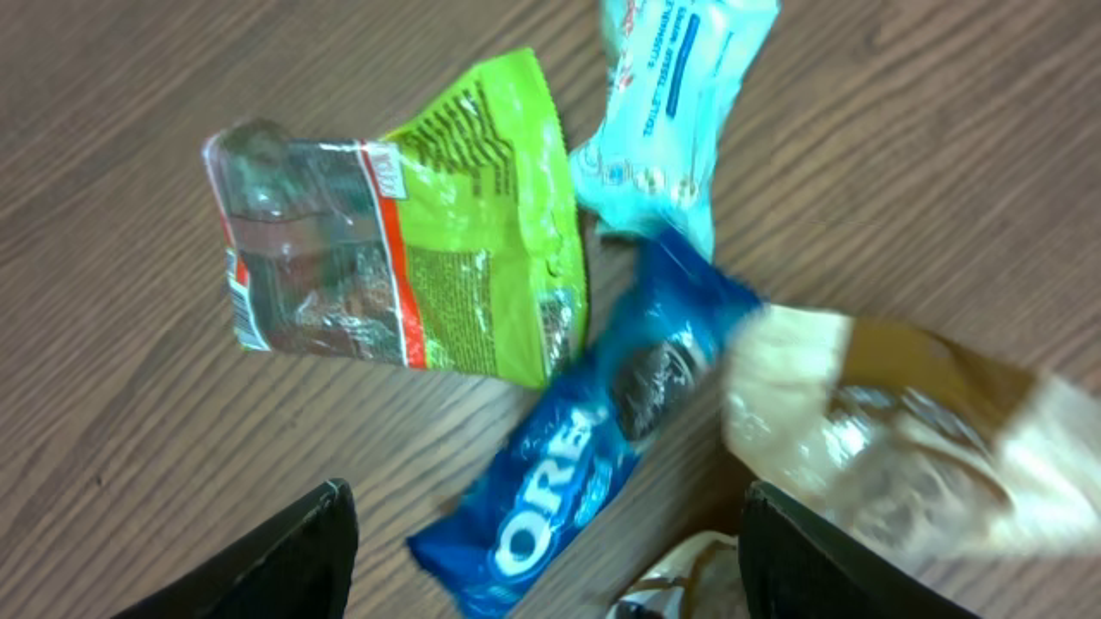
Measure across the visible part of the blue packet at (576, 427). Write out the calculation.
Physical size: about 4.9 cm
Edges: (540, 399), (631, 470)
Size in the image = sqrt((631 - 540)^2 + (470 - 399)^2) = 115 px
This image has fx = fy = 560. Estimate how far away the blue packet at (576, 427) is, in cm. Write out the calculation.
Distance = focal length * physical size / size in the image = 560 * 4.9 / 115 = 23.9 cm
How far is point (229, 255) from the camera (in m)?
0.232
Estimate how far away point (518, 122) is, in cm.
22.2
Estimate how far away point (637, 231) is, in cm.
24.6
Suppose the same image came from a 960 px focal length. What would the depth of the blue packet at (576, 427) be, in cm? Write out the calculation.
Distance = focal length * physical size / size in the image = 960 * 4.9 / 115 = 40.9 cm
